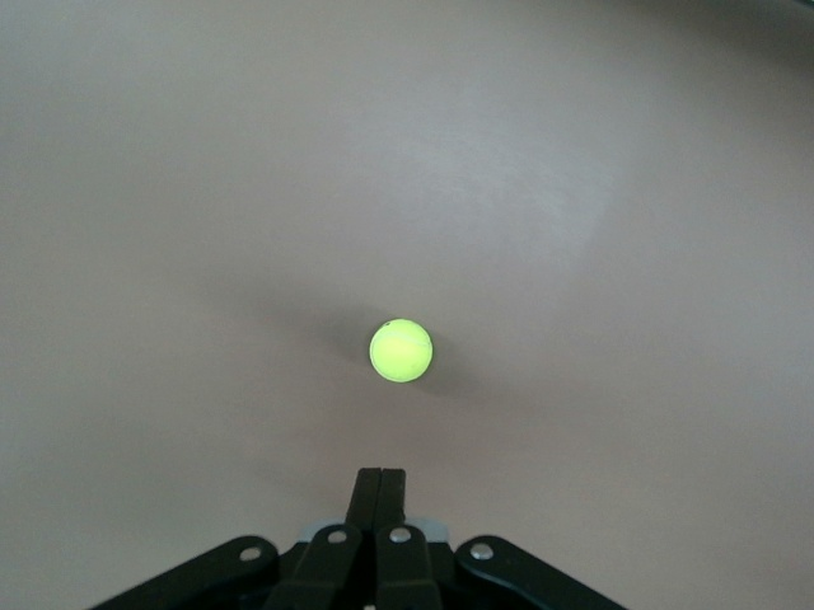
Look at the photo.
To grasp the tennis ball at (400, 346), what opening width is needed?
Approx. 6.2 cm

